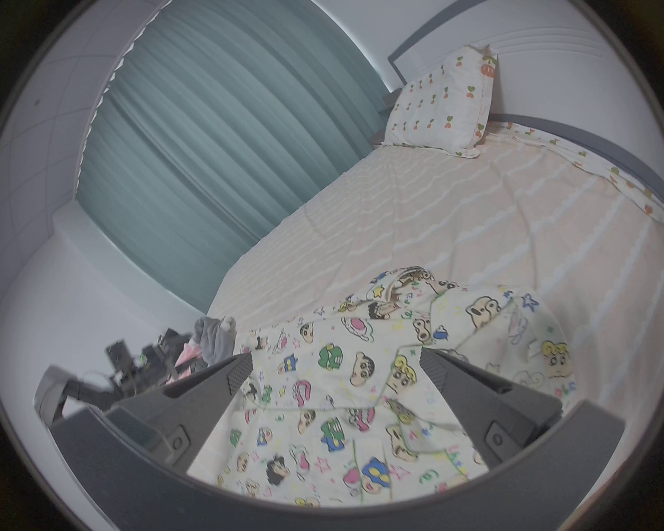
Q1. From where the camera is, is point (307, 154) the more distant one compared to point (316, 398)? (Y/N)
A1. Y

Q2. Depth to point (415, 326), please. In cm, please.
A2. I'd estimate 22.3 centimeters.

Q3. I'd like the distance from the camera to point (389, 350). In cm, please.
A3. That's 23.3 centimeters.

Q4. Estimate the camera's range to point (315, 160). In cm, please.
A4. I'd say 129.4 centimeters.

Q5. I want to know how far point (267, 314) is from the camera. In cm, please.
A5. Approximately 54.3 centimeters.

Q6. If you stretched a string from point (188, 211) straight to point (267, 314), how long would it be in cm?
A6. That's roughly 160.0 centimeters.

